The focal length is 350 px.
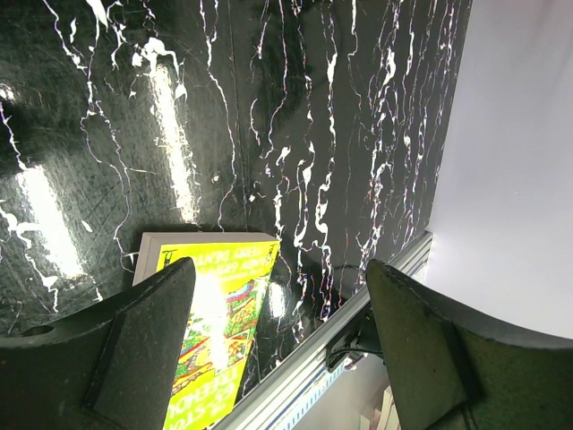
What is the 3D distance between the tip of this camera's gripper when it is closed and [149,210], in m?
0.142

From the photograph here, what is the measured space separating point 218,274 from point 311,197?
0.154 meters

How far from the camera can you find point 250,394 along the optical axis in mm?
451

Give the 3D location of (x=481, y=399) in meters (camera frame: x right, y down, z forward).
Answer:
(0.037, 0.034, 0.066)

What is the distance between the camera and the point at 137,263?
0.840ft

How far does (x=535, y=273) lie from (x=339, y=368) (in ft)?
1.443

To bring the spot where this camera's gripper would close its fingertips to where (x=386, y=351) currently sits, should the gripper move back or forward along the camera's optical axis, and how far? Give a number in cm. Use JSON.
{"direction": "back", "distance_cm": 2.8}

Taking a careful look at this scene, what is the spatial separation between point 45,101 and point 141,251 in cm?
11.3

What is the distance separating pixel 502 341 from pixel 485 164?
0.705m

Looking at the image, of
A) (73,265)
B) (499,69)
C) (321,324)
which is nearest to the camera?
(73,265)

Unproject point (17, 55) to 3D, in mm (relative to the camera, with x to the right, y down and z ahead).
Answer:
(-133, -80, 170)

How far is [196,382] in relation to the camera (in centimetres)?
31.3

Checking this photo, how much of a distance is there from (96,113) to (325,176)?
0.256 m

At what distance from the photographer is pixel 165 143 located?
243 mm

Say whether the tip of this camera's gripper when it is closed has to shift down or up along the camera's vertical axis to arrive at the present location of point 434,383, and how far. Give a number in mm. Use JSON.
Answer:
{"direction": "down", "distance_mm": 21}

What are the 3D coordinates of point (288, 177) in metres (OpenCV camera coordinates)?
(0.001, -0.041, 0.356)

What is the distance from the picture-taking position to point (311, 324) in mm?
500

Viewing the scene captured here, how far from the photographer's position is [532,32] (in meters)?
0.542

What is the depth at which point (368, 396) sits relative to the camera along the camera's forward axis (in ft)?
2.790

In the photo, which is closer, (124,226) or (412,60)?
(124,226)

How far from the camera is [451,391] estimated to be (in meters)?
0.076

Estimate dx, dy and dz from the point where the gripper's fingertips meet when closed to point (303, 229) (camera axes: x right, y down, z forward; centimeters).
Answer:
(1.9, -0.6, 25.7)

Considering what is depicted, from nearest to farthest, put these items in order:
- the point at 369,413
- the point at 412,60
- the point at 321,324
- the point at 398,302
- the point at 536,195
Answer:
1. the point at 398,302
2. the point at 412,60
3. the point at 321,324
4. the point at 536,195
5. the point at 369,413

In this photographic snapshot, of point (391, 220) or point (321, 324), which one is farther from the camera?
point (391, 220)

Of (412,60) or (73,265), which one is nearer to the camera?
(73,265)

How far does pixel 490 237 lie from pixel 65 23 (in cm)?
77.8

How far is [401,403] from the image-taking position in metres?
0.107
